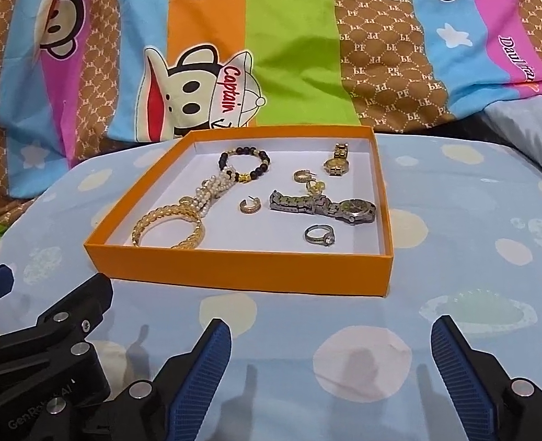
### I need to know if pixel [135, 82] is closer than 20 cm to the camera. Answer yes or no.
no

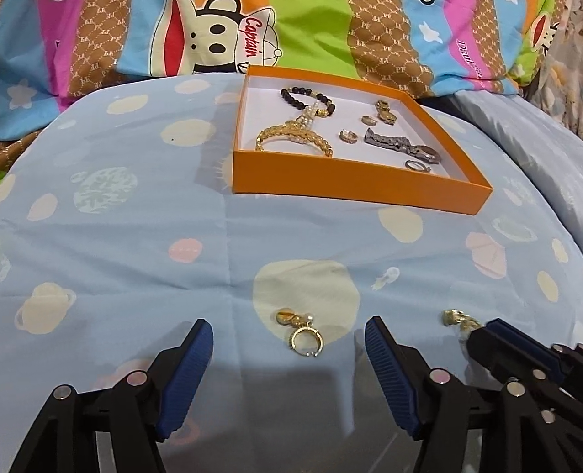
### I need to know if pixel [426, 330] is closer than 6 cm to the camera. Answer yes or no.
no

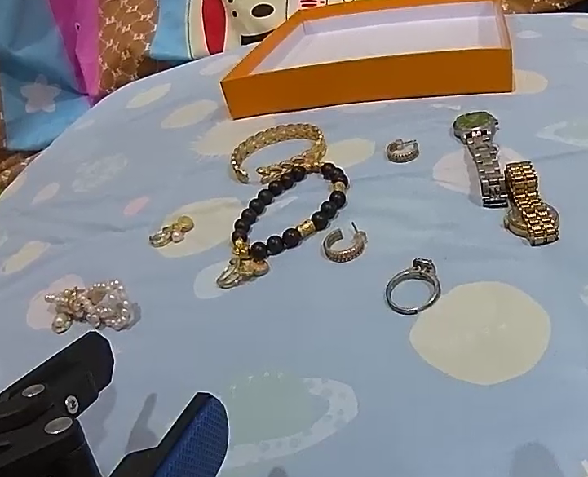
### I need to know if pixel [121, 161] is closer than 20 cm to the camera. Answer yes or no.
no

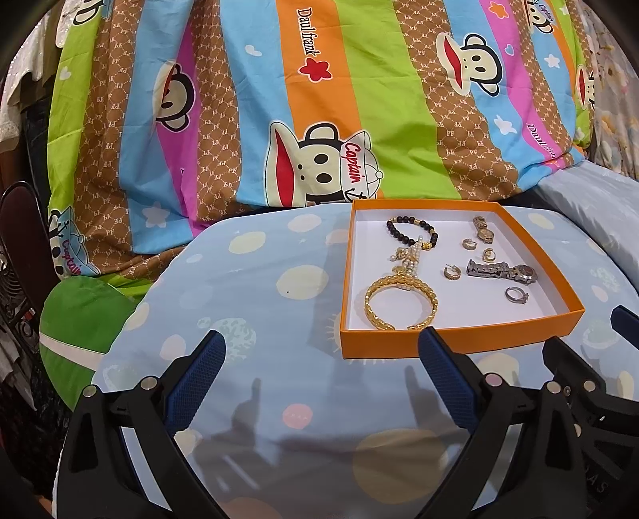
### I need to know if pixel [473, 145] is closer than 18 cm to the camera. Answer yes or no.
no

